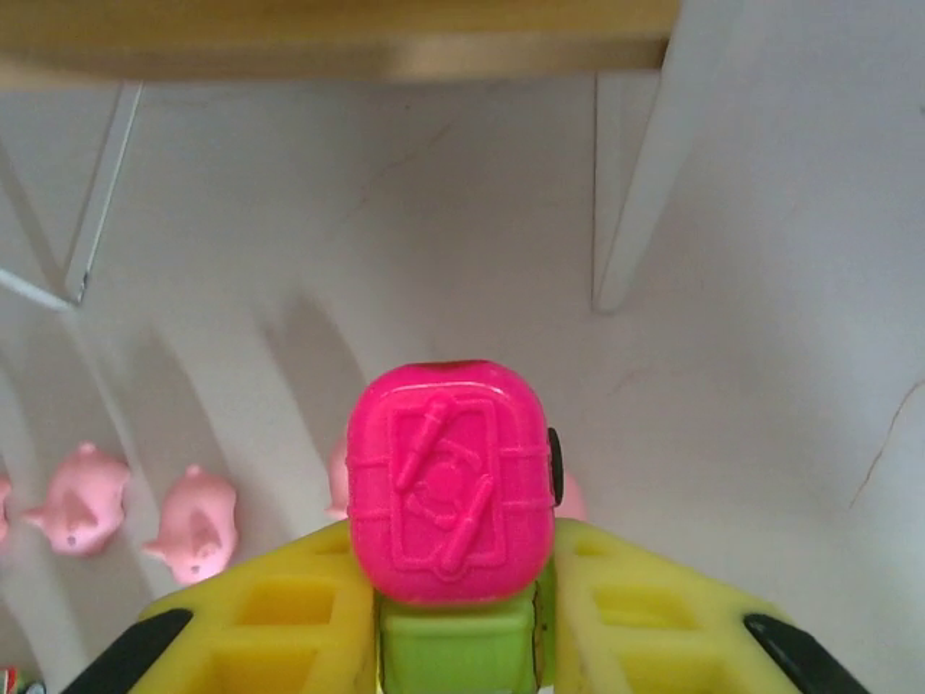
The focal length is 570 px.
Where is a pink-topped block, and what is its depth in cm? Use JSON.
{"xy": [448, 447], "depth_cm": 6.7}
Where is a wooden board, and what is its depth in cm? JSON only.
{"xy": [110, 39], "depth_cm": 14.2}
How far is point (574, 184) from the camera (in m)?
0.293
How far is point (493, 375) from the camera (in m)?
0.070
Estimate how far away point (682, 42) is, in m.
0.126
